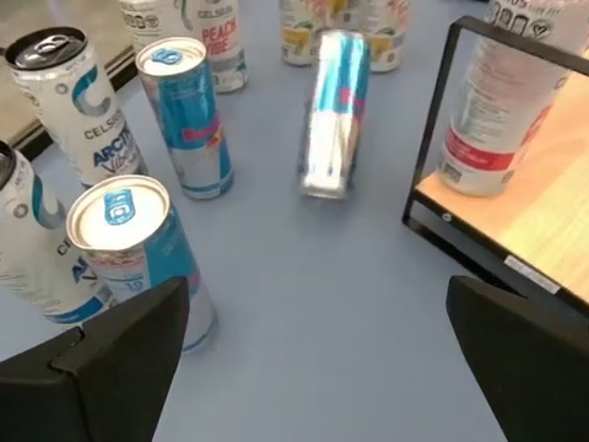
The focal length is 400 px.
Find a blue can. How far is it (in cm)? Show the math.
Pixel: (334, 117)
Opposite edges: (310, 110), (362, 118)
Size in pixels = √((362 - 310)² + (118 - 110)²) = 53 px
True size ≈ 4.6 cm
Depth = focal length × true size / size in pixels = 400 × 4.6 / 53 = 34.7 cm
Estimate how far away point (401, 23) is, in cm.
44.3
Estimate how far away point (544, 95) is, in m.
0.223
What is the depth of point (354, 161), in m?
0.383
